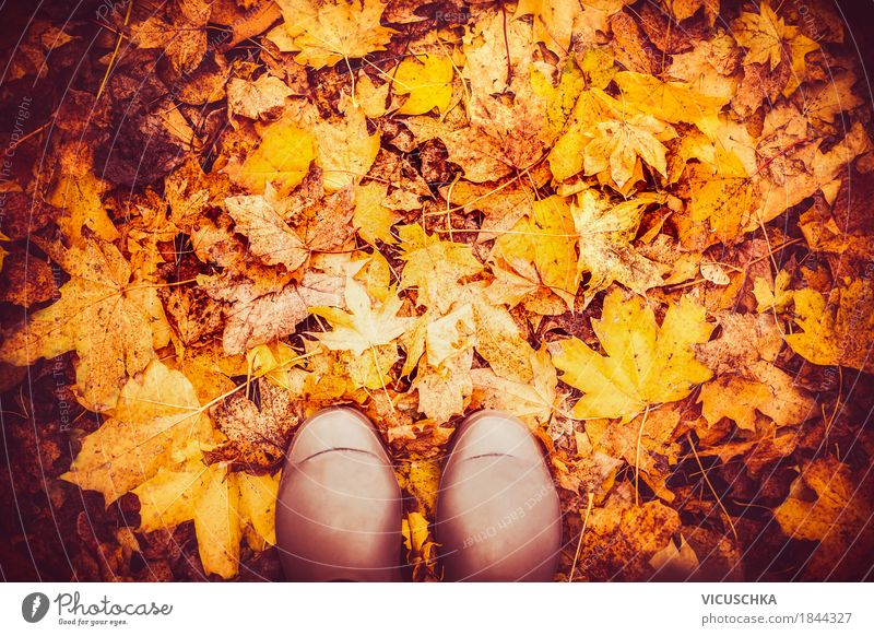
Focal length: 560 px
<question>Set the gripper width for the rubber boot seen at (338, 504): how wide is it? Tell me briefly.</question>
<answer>Looks like 10.1 centimetres.</answer>
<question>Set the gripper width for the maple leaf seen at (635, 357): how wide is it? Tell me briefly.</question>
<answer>Looks like 12.6 centimetres.</answer>
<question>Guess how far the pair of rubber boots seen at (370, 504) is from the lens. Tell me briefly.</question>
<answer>Looks like 46.2 centimetres.</answer>
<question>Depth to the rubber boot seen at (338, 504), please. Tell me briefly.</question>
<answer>Maybe 46.3 centimetres.</answer>
